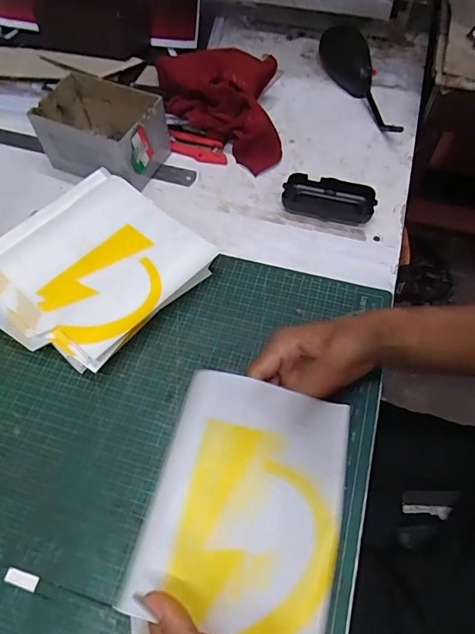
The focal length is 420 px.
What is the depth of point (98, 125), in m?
0.523
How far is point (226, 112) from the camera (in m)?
0.569
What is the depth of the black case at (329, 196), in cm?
52.9
